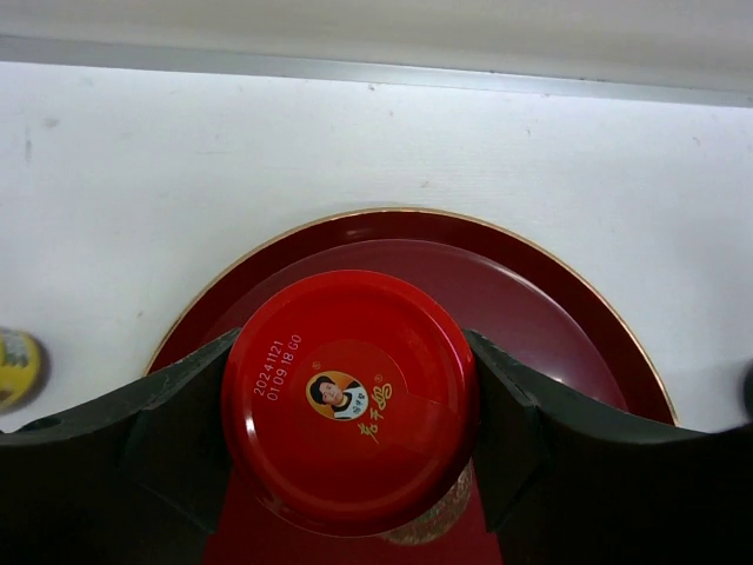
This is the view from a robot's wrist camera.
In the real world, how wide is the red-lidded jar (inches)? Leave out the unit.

1.9

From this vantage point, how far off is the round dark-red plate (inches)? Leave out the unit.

11.5

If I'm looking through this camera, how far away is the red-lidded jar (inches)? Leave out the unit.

4.0

